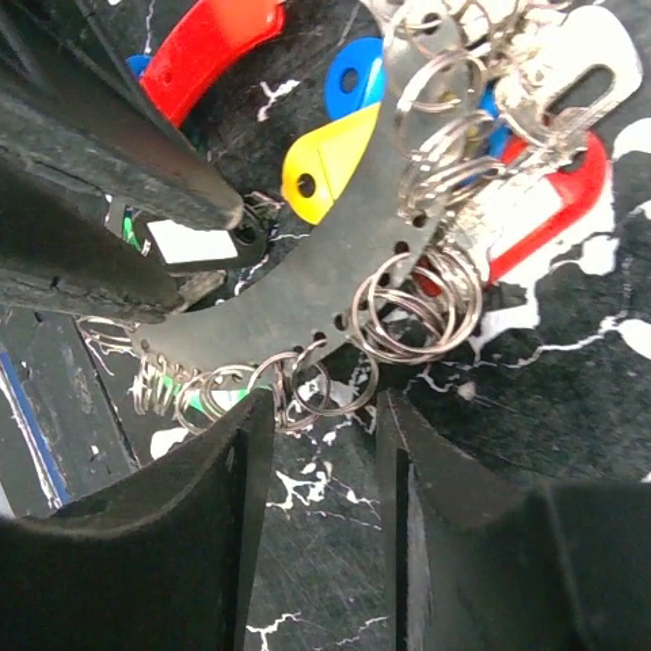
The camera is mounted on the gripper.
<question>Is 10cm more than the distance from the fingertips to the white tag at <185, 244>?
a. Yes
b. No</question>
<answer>a</answer>
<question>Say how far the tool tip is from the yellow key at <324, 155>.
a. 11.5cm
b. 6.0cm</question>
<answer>b</answer>
